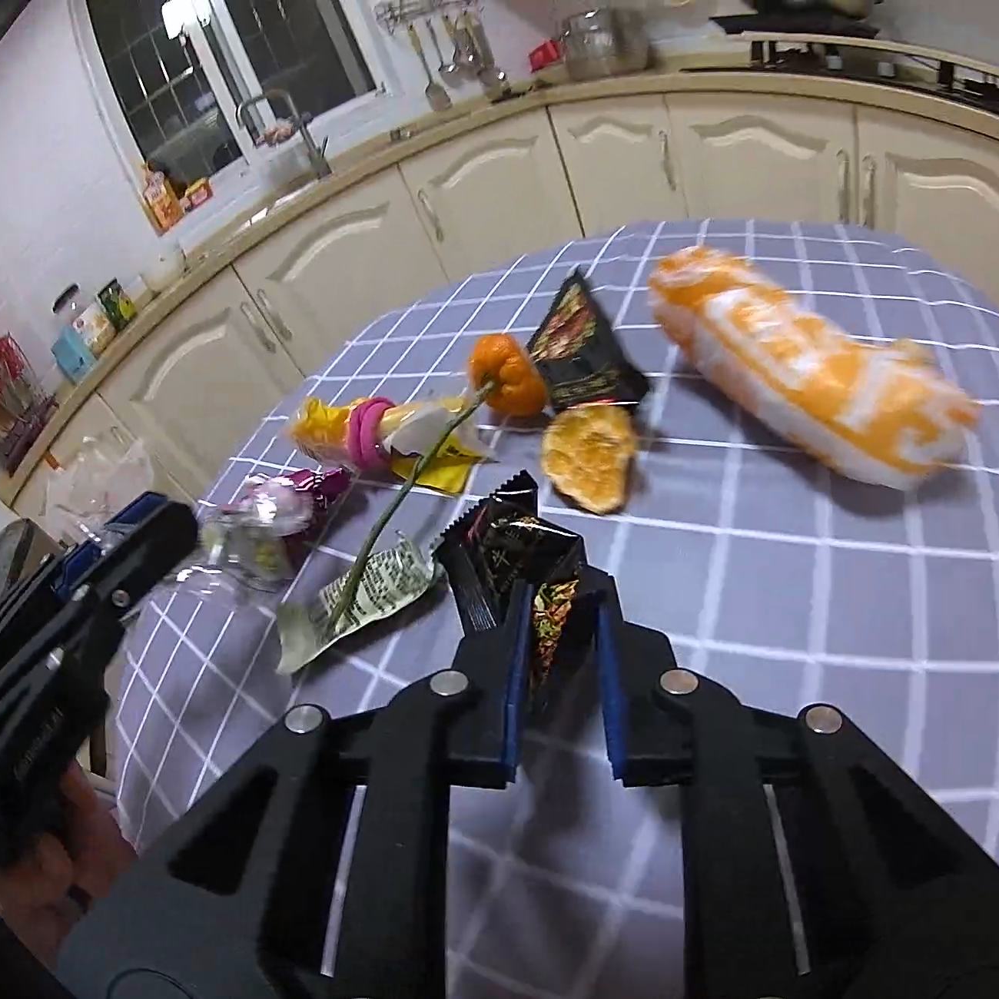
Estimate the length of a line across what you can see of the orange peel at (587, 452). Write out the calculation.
Physical span ≈ 3.8 cm
Edges: (577, 506), (597, 404)
Span in pixels = √((597 - 577)² + (506 - 404)²) = 104 px
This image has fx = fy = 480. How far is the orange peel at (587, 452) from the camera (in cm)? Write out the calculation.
Distance = focal length · physical span / span in pixels = 480 · 3.8 / 104 = 17.5 cm
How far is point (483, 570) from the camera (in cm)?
13.1
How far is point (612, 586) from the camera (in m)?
0.119
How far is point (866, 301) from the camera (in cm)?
20.0
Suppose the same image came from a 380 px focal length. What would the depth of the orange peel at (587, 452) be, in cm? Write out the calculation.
Distance = focal length · physical span / span in pixels = 380 · 3.8 / 104 = 13.9 cm
